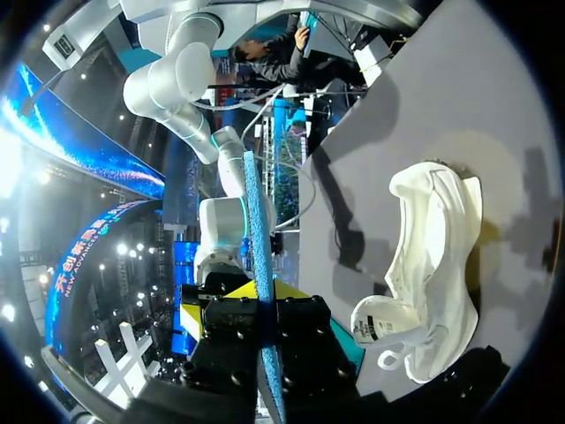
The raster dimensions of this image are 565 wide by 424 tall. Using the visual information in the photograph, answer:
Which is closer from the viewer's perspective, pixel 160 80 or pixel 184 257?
pixel 160 80

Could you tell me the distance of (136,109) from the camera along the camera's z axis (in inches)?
10.61

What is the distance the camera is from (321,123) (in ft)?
7.83

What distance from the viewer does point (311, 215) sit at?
0.78 metres

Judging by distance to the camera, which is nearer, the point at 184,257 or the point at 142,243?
the point at 142,243

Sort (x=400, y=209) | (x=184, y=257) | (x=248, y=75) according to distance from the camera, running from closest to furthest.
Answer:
(x=400, y=209) → (x=248, y=75) → (x=184, y=257)

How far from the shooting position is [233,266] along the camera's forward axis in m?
0.30

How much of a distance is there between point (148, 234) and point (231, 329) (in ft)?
21.24

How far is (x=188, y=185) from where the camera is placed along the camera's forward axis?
224.0 cm

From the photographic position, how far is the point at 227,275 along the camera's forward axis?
250mm

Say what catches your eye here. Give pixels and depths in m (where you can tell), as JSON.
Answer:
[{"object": "shoe", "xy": [433, 266]}, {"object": "insole", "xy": [258, 230], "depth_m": 0.095}]

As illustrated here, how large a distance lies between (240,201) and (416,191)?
325 millimetres

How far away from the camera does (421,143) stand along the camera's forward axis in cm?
21.5

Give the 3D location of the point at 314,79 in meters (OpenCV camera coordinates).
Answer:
(0.299, -1.018, 1.168)

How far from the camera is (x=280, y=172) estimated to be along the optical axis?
7.649 ft

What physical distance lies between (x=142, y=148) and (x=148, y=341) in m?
5.89

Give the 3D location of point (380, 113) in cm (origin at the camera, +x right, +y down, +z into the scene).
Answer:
(21.9, -20.4, 30.7)

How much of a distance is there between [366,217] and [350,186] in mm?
111
